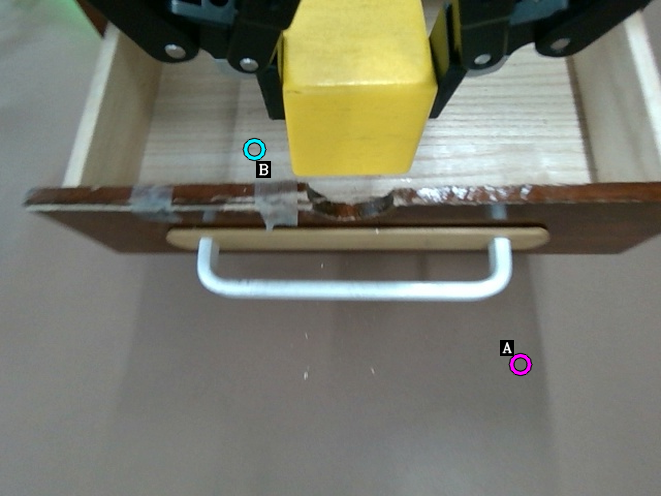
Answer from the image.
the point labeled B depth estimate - 282 millimeters
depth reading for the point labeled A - 321 millimeters
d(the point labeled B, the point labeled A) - 267 millimeters
